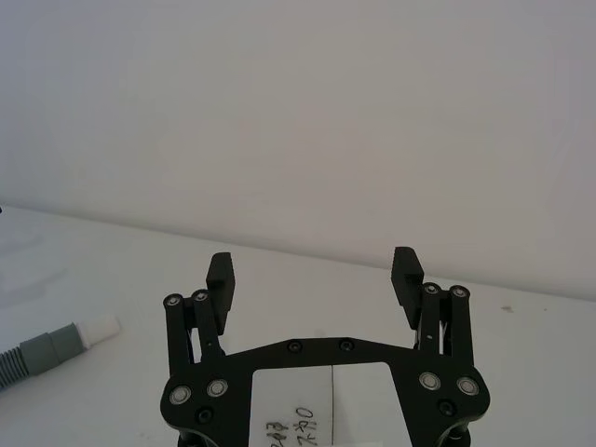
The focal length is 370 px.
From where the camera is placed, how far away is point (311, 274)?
360 mm

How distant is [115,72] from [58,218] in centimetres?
18.0

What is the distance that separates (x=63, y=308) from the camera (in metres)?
0.308

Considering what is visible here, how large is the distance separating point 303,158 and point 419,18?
15.5 centimetres

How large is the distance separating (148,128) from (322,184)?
0.642 ft

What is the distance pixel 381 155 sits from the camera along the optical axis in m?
0.344

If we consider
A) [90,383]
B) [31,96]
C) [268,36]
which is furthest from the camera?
[31,96]

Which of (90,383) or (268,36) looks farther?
(268,36)

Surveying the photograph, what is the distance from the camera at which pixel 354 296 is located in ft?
1.106

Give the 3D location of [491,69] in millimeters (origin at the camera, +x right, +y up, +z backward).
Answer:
(152, 122, -287)

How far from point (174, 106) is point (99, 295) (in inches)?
7.70

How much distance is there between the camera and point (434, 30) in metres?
0.283

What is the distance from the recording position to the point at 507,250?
359 millimetres

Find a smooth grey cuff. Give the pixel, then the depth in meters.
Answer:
[51, 347], 0.256 meters

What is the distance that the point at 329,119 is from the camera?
1.109 feet

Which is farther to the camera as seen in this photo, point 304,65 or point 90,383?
point 304,65

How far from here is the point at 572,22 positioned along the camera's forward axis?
26.1 centimetres

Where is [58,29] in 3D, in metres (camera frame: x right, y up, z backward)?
(-0.239, 0.192, -0.359)
